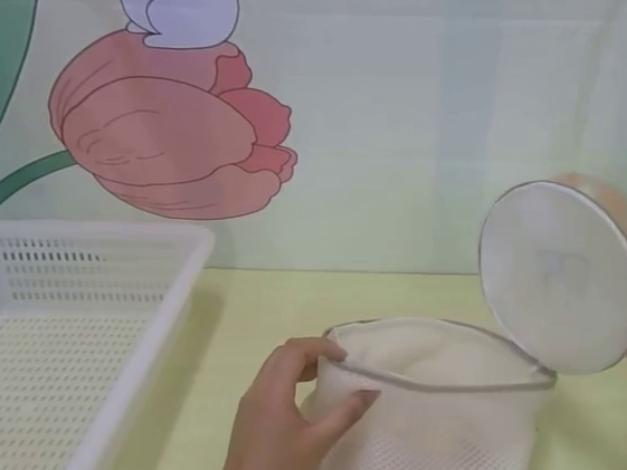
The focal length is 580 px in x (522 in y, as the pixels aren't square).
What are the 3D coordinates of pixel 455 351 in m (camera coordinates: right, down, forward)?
(0.120, 0.111, 0.484)

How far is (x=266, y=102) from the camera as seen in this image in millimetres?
589

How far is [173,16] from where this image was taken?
55.1 centimetres

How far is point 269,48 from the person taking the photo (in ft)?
1.803

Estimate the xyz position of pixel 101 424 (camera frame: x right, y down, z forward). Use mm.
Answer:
(-131, 134, 414)

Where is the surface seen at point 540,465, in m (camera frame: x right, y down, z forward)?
(0.182, 0.209, 0.449)

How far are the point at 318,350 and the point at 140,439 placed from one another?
0.708ft

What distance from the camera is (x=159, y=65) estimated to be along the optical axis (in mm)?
583

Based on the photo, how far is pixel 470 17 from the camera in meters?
0.510

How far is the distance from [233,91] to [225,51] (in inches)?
1.71

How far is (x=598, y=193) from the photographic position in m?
0.595

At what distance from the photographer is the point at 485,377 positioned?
45.1 centimetres

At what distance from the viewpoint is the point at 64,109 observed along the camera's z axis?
2.054ft

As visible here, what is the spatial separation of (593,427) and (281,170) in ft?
1.364

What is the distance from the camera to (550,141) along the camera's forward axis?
573 mm
